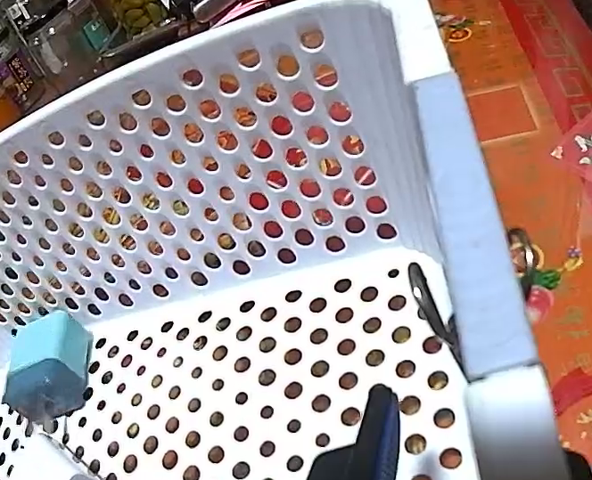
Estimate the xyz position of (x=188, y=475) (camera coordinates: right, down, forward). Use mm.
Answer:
(-49, 94, 209)

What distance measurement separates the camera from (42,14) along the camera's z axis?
20.11 inches

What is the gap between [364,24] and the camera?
0.165 metres

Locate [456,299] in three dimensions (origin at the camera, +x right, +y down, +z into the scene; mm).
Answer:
(23, 9, 76)

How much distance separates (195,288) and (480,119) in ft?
0.589

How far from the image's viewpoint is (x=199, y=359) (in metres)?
0.244

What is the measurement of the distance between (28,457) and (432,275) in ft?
0.666

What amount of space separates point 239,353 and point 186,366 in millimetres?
28

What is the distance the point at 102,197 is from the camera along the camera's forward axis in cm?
23.7

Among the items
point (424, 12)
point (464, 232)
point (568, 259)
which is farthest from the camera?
point (568, 259)

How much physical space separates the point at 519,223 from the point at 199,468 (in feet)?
0.581

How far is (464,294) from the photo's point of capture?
7.6 cm

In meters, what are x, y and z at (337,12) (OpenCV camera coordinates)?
(0.010, -0.074, 0.167)

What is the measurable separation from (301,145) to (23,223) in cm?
14.7

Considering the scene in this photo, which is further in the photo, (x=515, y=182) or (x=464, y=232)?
(x=515, y=182)

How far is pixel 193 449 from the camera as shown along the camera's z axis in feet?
0.710

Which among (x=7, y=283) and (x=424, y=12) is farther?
(x=7, y=283)

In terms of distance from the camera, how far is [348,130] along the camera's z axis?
0.201 m

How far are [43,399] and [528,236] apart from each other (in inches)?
9.79

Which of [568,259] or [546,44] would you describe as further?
[546,44]

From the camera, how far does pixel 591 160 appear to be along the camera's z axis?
24.2 centimetres

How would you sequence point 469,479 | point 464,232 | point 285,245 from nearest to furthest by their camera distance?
point 464,232, point 469,479, point 285,245

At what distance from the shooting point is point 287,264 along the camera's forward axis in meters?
0.252
